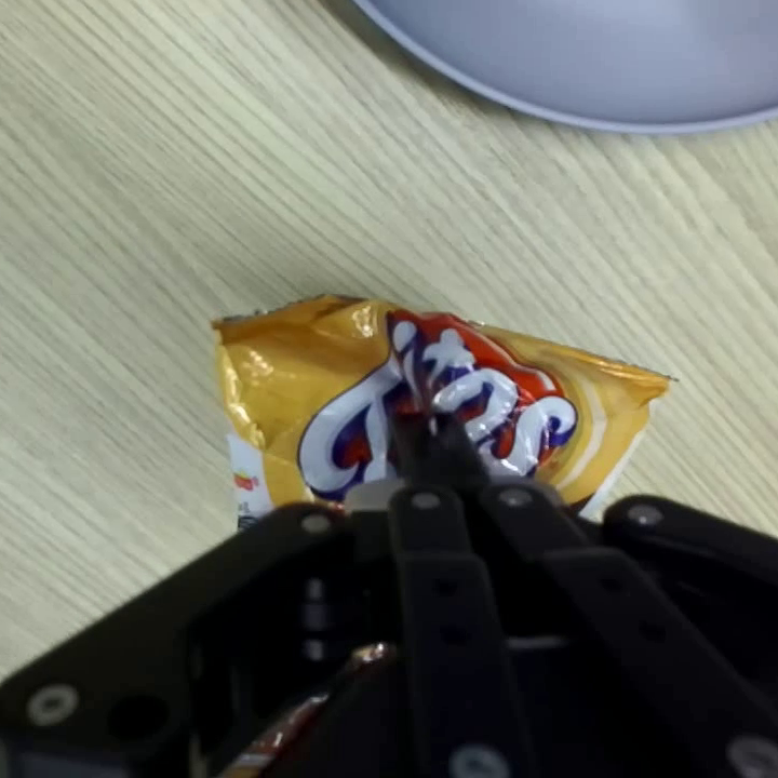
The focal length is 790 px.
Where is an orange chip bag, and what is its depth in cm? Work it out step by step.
Location: (335, 360)
Endpoints: (226, 413), (657, 396)
Size in pixels = √((657 − 226)² + (413 − 396)²) = 431 px
Actual size ≈ 9.7 cm
Depth = focal length × actual size / size in pixels = 790 × 9.7 / 431 = 17.8 cm
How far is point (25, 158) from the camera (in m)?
0.24
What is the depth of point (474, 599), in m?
0.10
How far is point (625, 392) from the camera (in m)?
0.18
